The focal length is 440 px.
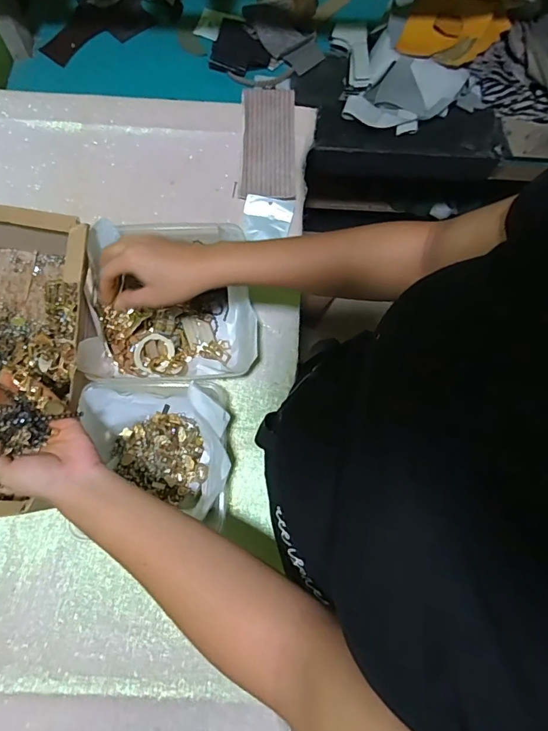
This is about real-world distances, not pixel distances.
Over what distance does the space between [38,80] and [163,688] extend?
102.6 centimetres

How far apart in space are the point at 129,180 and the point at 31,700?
0.636 m

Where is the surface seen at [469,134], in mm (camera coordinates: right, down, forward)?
(358, -451, 847)

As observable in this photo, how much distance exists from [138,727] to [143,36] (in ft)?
3.578

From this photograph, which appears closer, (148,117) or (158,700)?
(158,700)

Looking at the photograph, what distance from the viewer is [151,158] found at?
2.006 ft

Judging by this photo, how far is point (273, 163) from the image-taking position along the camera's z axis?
0.630 meters

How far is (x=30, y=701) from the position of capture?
18.94 inches

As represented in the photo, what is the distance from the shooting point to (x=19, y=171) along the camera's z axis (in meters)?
0.587

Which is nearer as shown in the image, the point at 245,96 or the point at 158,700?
the point at 158,700

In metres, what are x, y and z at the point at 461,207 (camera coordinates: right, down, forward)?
(0.489, -0.450, 1.239)

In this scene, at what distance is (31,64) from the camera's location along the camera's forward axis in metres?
0.771

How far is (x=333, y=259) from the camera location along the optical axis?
1.320 feet

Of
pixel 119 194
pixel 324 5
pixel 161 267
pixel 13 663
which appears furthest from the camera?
pixel 324 5

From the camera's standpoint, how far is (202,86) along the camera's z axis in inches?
33.47

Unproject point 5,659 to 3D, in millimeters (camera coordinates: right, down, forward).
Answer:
(-294, 305, 483)

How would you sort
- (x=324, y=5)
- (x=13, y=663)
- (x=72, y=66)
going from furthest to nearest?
1. (x=324, y=5)
2. (x=72, y=66)
3. (x=13, y=663)

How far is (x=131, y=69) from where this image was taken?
820 mm

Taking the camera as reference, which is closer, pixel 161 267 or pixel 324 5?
pixel 161 267

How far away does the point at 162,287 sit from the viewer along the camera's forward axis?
39.3 centimetres

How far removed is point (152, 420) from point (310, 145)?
0.469 metres

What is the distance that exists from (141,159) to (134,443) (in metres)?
0.412

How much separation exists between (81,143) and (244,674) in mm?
665
